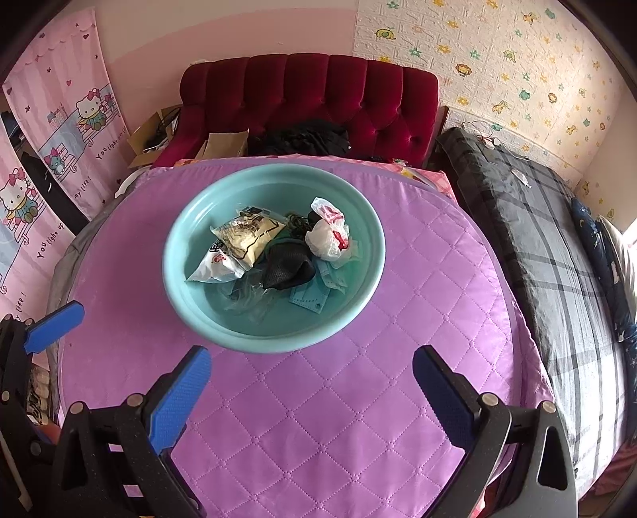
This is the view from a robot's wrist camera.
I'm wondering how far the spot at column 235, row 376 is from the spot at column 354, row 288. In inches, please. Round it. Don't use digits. seven inches
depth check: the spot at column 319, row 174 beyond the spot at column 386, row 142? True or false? false
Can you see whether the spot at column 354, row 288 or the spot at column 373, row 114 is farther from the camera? the spot at column 373, row 114
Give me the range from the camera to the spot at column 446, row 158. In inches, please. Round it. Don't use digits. forty-three inches
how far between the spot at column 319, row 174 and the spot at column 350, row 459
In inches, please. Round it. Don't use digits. fifteen inches
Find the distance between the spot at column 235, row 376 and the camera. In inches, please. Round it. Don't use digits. eleven inches
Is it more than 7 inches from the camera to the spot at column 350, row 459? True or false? true
